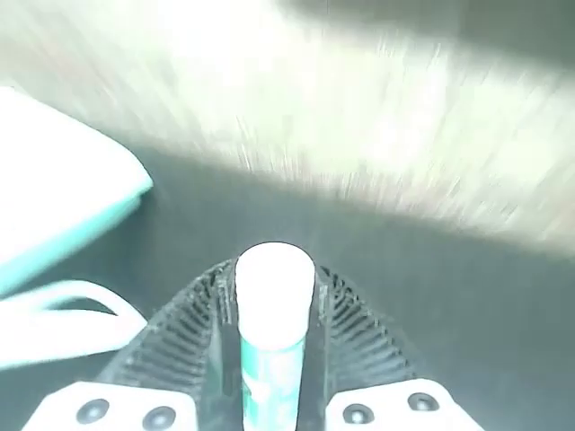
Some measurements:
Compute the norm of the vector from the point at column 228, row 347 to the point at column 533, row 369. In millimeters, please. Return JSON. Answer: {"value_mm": 236}
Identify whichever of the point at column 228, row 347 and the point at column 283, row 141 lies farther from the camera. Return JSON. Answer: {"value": "point at column 283, row 141"}
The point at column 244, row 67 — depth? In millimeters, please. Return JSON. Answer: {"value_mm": 230}
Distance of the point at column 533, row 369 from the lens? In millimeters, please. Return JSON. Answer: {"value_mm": 261}
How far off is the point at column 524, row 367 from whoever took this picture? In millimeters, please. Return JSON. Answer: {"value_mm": 260}
